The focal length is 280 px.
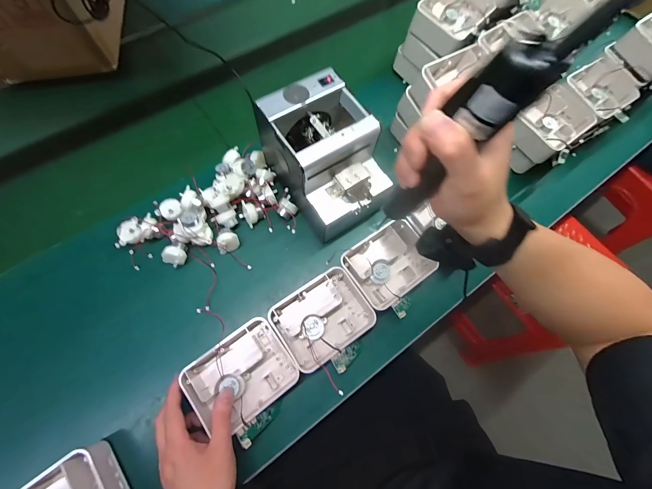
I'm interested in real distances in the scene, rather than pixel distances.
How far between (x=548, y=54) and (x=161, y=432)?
469mm

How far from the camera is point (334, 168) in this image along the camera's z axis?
1.362 feet

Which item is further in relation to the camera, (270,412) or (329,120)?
(329,120)

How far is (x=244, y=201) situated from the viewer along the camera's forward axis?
17.65 inches

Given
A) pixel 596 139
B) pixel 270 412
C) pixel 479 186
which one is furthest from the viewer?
pixel 596 139

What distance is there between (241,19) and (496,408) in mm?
1440

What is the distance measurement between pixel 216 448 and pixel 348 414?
9.09 inches

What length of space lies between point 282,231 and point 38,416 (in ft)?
2.497

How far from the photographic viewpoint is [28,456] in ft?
2.128

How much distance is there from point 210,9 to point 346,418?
3.264ft

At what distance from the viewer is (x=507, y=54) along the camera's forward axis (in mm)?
152

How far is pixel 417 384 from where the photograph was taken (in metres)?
0.481

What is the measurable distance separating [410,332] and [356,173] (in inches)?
9.89

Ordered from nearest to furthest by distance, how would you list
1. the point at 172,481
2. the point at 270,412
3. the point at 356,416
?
the point at 172,481
the point at 270,412
the point at 356,416

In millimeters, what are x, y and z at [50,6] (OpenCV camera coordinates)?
(-443, -383, 452)

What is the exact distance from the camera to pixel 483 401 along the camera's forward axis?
39.30 inches

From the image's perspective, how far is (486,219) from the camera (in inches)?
9.30

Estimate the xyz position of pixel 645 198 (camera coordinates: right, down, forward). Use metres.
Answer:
(1.000, -0.143, 0.881)

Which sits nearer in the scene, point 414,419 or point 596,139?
point 414,419

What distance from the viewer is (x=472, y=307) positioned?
94.8cm

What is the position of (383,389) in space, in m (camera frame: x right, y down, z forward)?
(0.100, 0.252, 0.487)

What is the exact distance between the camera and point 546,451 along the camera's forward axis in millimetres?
839
